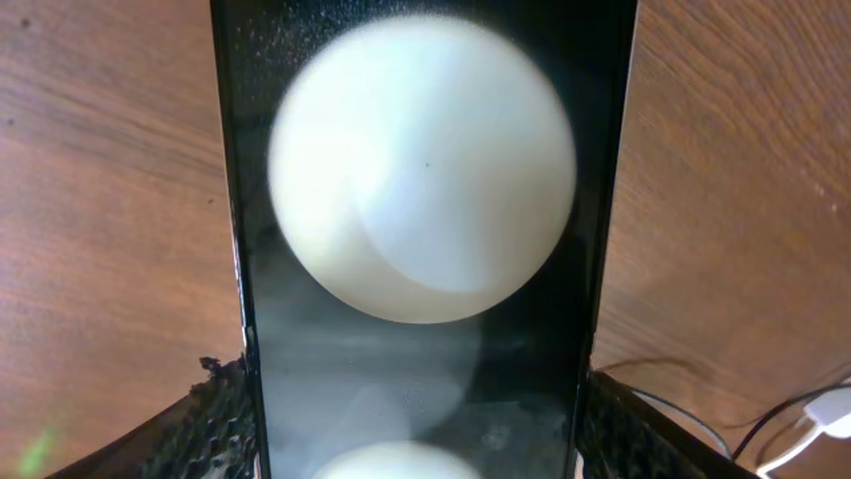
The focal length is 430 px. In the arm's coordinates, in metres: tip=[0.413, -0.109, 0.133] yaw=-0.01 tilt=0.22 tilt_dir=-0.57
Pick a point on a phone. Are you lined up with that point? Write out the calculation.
Phone: at (454, 393)
Where the gripper would land: (421, 393)
Error right in the image ≈ 0.005 m
Error up in the image ≈ 0.006 m
Image right, in the arm's axes = (cos(yaw), sin(yaw)) = (cos(-0.01), sin(-0.01)) = (1.000, -0.010)
Image up, in the arm's axes = (-sin(yaw), cos(yaw)) = (0.010, 1.000)
Move = error right × image right + error up × image up = 0.005 × (1.000, -0.010) + 0.006 × (0.010, 1.000) = (0.005, 0.006) m
Target = tip + move = (0.413, -0.109) + (0.005, 0.006) = (0.418, -0.103) m
Length of the move = √(0.005² + 0.006²) = 0.008 m
Lined up (within 0.02 m)? 0.008 < 0.02, so yes
